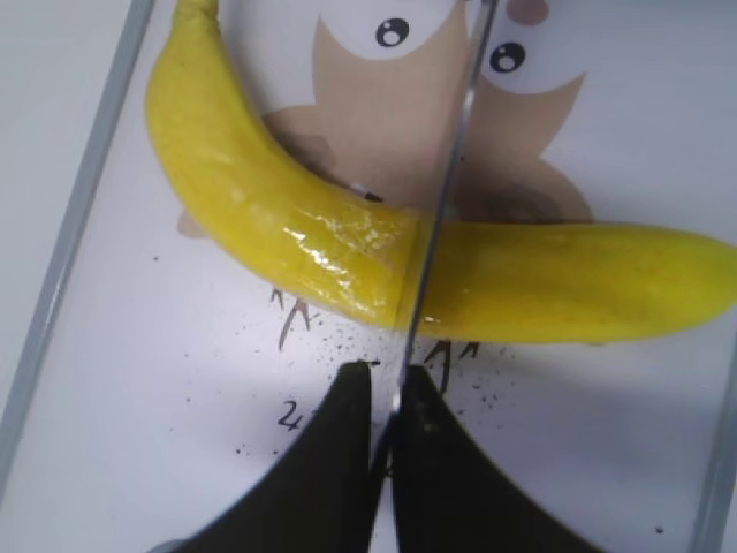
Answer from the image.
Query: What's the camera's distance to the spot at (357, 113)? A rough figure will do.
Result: 7 in
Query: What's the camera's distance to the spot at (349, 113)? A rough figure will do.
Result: 7 in
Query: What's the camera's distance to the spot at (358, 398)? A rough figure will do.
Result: 4 in
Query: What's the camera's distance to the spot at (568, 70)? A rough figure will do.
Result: 7 in
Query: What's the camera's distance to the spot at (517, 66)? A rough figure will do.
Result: 7 in
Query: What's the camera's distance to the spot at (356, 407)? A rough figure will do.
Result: 4 in
